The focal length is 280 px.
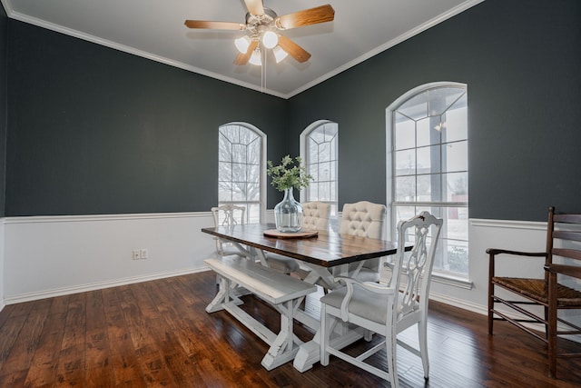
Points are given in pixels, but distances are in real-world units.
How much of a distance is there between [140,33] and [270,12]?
6.18 feet

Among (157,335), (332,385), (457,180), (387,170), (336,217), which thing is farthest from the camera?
(336,217)

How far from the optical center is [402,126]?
3439mm

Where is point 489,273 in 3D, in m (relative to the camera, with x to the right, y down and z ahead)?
(1.60, 0.64, 2.24)

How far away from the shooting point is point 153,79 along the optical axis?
3.79 m

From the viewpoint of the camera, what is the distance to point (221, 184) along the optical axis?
4.48 meters

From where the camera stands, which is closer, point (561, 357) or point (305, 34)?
point (561, 357)

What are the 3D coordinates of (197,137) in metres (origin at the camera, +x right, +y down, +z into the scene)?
(-1.39, -0.84, 4.16)

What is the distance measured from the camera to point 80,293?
3.19 m

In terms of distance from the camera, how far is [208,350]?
2.02 meters

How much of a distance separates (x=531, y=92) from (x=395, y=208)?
1711 mm

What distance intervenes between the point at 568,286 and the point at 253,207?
391 cm

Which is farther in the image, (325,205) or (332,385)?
(325,205)

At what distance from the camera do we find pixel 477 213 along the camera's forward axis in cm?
267

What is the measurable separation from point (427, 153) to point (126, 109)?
147 inches

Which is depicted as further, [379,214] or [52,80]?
[52,80]

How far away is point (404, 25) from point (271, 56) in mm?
1677

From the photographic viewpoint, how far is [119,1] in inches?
107

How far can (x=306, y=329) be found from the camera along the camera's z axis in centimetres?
233

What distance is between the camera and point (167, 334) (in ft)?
7.33

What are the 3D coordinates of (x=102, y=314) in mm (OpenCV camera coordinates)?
(-1770, 1134, 2617)

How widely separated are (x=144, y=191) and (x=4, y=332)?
188 centimetres

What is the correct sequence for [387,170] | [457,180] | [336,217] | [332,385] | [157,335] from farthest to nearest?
1. [336,217]
2. [387,170]
3. [457,180]
4. [157,335]
5. [332,385]
